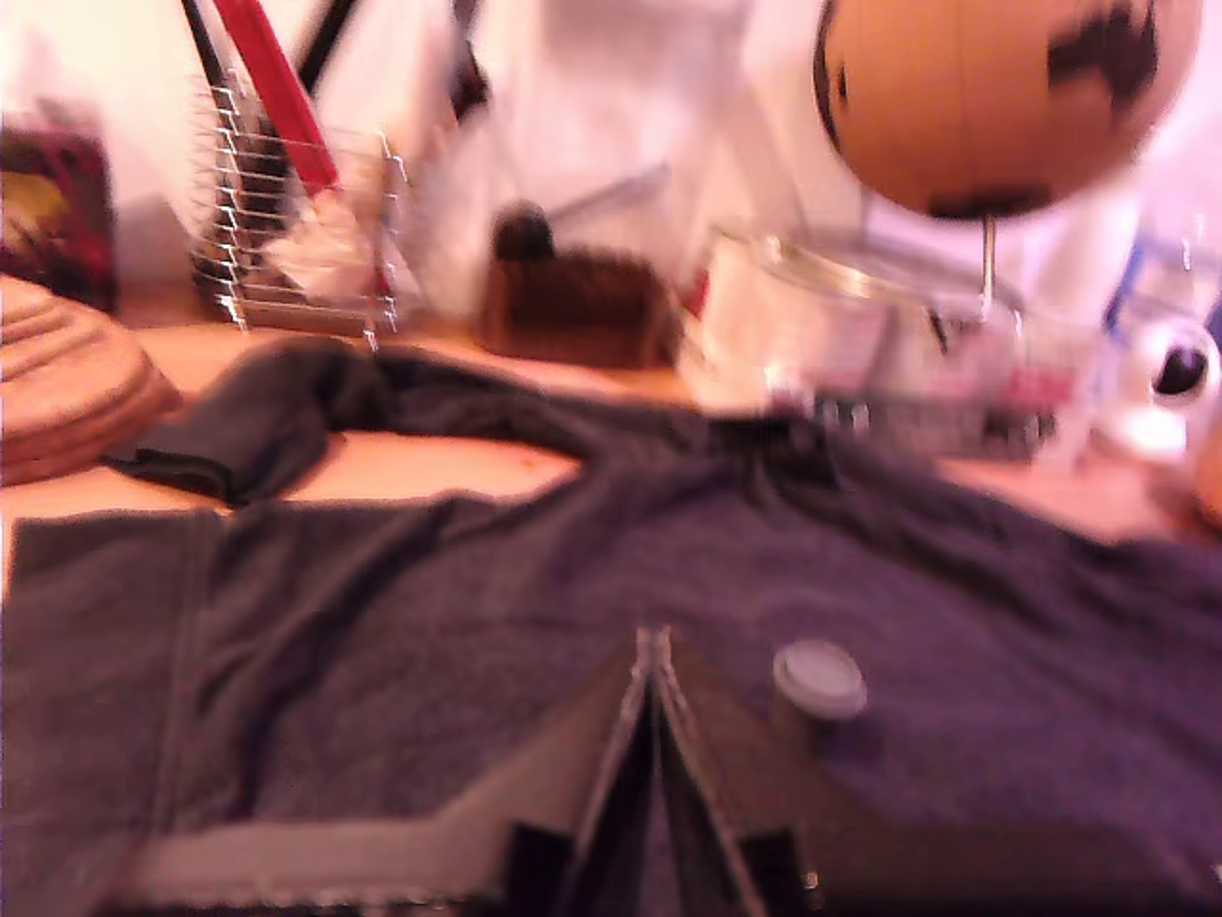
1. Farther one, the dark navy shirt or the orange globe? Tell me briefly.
The more distant is the orange globe.
